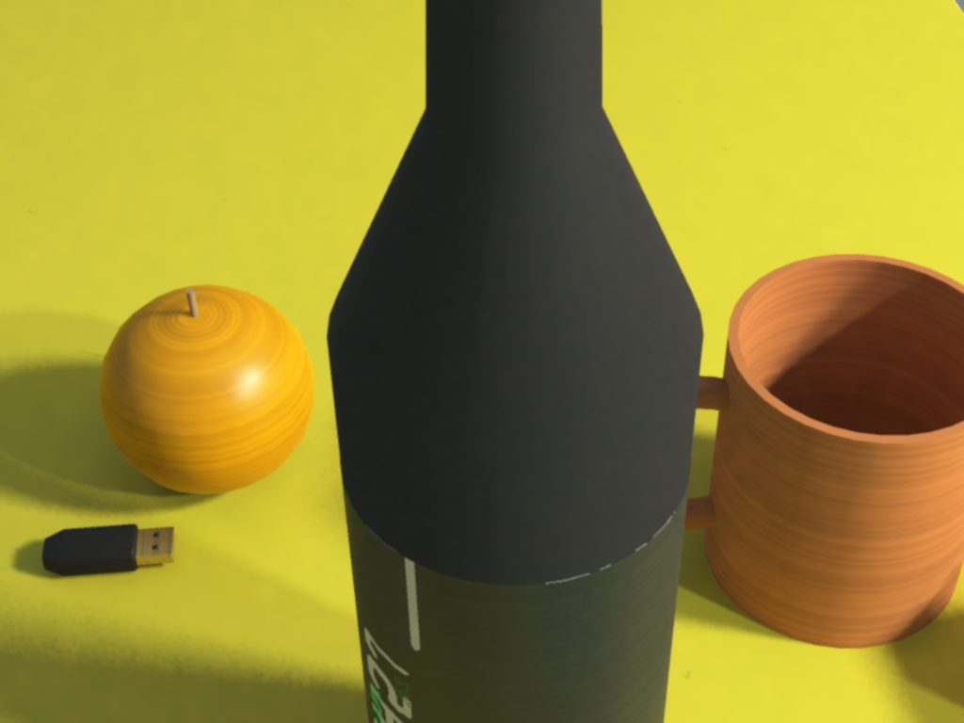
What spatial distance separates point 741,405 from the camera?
45.6 cm

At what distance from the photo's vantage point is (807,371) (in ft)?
1.70

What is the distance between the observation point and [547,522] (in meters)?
0.31

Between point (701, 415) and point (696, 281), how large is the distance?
7.5cm

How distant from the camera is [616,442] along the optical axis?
297 millimetres

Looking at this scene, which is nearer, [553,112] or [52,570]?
[553,112]

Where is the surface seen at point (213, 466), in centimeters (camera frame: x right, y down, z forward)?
(-8.6, 3.4, 50.8)

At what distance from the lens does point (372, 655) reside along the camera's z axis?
1.197 feet

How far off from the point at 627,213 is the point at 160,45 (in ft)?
1.69

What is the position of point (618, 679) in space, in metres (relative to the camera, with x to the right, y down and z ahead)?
(0.030, 0.070, 0.350)

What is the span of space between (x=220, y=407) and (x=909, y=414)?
222mm

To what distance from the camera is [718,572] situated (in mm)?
506

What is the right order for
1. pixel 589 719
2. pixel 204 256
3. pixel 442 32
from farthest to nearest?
1. pixel 204 256
2. pixel 589 719
3. pixel 442 32

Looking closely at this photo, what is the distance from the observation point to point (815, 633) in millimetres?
487

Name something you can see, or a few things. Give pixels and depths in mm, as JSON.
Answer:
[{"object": "plug", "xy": [107, 549], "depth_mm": 511}]

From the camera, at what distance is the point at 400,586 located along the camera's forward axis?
332mm

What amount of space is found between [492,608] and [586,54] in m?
0.12

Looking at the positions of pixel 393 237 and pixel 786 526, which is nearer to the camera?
pixel 393 237
